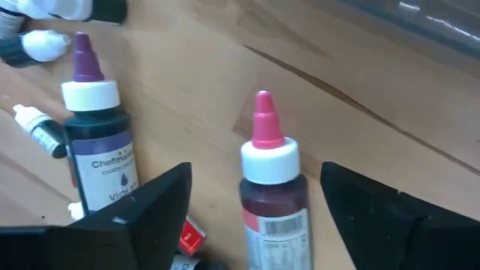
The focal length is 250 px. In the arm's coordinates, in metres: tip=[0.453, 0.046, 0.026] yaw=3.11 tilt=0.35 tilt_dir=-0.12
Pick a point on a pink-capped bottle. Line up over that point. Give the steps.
Pink-capped bottle: at (271, 187)
Where the gripper would land: (265, 171)
Offset right in the image ≈ 0.003 m
Offset up in the image ≈ -0.008 m
Image right, in the arm's axes = (cos(yaw), sin(yaw)) = (cos(3.11), sin(3.11)) = (-1.000, 0.032)
Image up, in the arm's axes = (-sin(yaw), cos(yaw)) = (-0.032, -1.000)
Move = offset right × image right + offset up × image up = 0.003 × (-1.000, 0.032) + (-0.008) × (-0.032, -1.000) = (-0.003, 0.008) m
Target = tip + move = (0.453, 0.046) + (-0.003, 0.008) = (0.450, 0.054) m
Distance to move = √((-0.003)² + 0.008²) = 0.009 m
Lined up to begin with (within 0.02 m)? 0.009 < 0.02, so yes
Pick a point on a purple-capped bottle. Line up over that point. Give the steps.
Purple-capped bottle: at (98, 142)
Where the gripper would land: (265, 171)
Offset right in the image ≈ -0.093 m
Offset up in the image ≈ 0.005 m
Image right, in the arm's axes = (cos(yaw), sin(yaw)) = (cos(3.11), sin(3.11)) = (-1.000, 0.032)
Image up, in the arm's axes = (-sin(yaw), cos(yaw)) = (-0.032, -1.000)
Move = offset right × image right + offset up × image up = -0.093 × (-1.000, 0.032) + 0.005 × (-0.032, -1.000) = (0.093, -0.008) m
Target = tip + move = (0.453, 0.046) + (0.093, -0.008) = (0.546, 0.038) m
Distance to move = √(0.093² + (-0.008)²) = 0.093 m
Lined up to begin with (within 0.02 m)? 0.093 ≥ 0.02, so no
